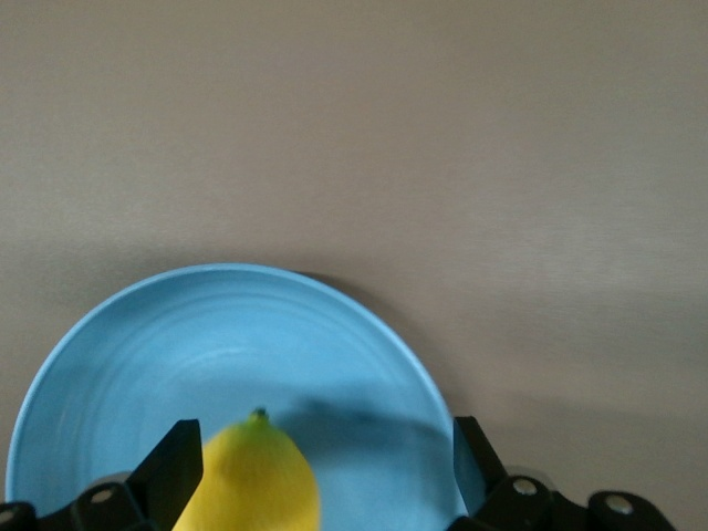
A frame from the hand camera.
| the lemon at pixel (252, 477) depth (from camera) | 16cm |
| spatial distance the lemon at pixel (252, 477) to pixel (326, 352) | 6cm |
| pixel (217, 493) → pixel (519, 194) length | 17cm |
